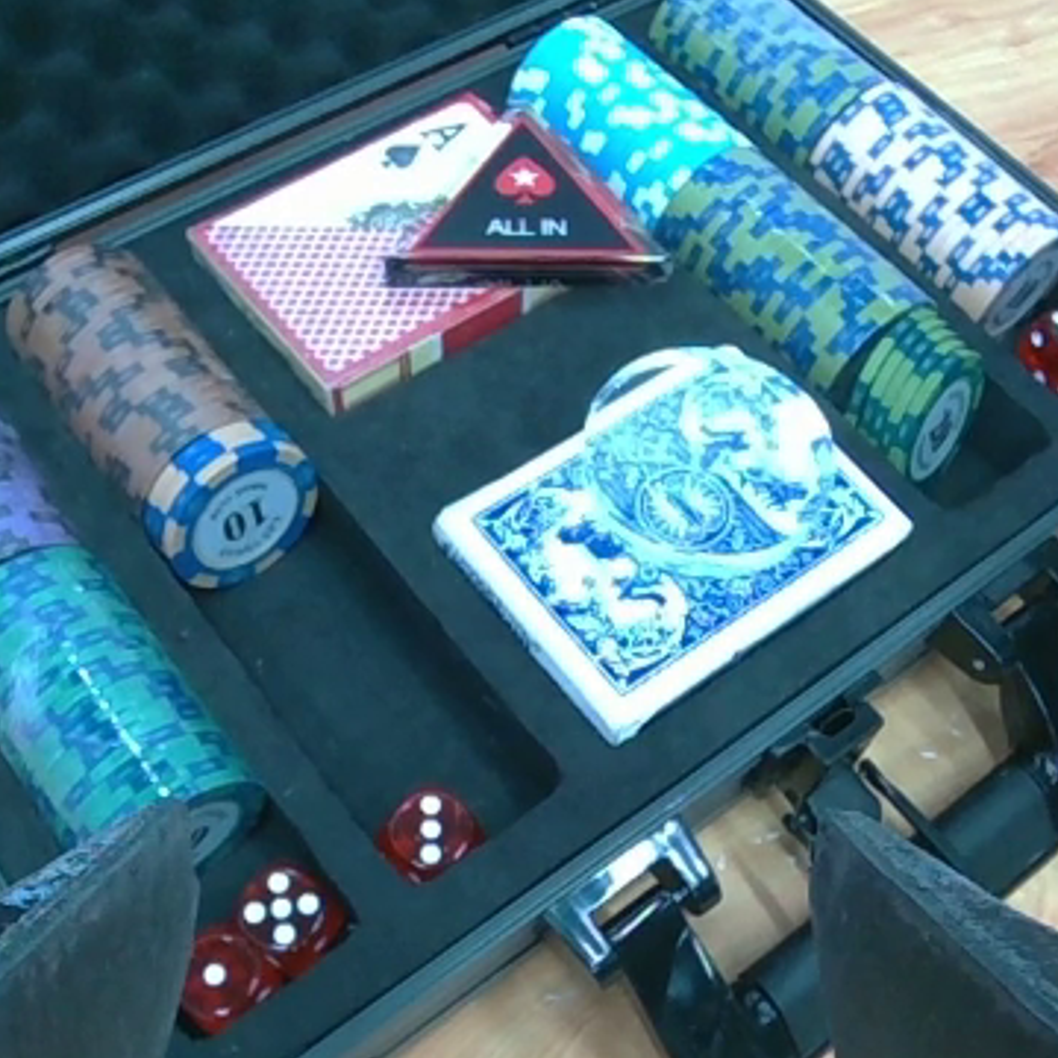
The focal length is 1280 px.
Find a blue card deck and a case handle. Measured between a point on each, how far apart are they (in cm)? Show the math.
Blue card deck: at (677, 530), depth: about 28.4 cm
Case handle: at (736, 1027), depth: about 27.3 cm
Offset in the image plane: about 10.9 cm
Depth offset = 28.4 - 27.3 = 1.1 cm
Straight-line distance = sqrt(offset in the image plane^2 + depth offset^2) = sqrt(10.9^2 + 1.1^2) = 11.0 cm
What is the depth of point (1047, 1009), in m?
0.089
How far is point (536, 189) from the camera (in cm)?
32.0
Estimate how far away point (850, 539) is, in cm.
28.8
